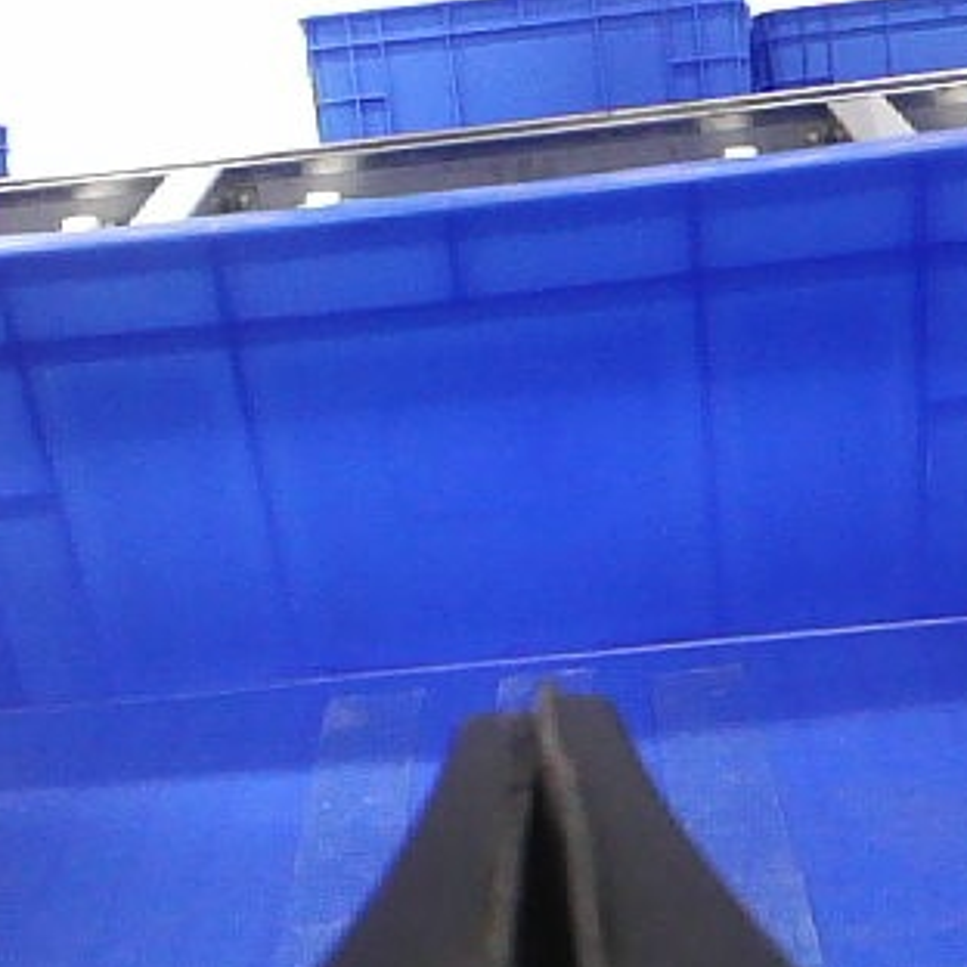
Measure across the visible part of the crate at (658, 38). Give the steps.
Real size ≈ 37.5 cm
Opposite edges: (314, 80), (745, 30)
Size in the image = √((745 - 314)² + (80 - 30)²) = 434 px
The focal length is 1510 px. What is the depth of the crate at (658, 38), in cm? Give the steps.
Distance = focal length · real size / size in the image = 1510 · 37.5 / 434 = 130.5 cm
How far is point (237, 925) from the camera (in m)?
0.397
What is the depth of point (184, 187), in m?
1.020
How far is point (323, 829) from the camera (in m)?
0.424
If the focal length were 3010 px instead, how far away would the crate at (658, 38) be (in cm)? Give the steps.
Distance = focal length · real size / size in the image = 3010 · 37.5 / 434 = 260.1 cm
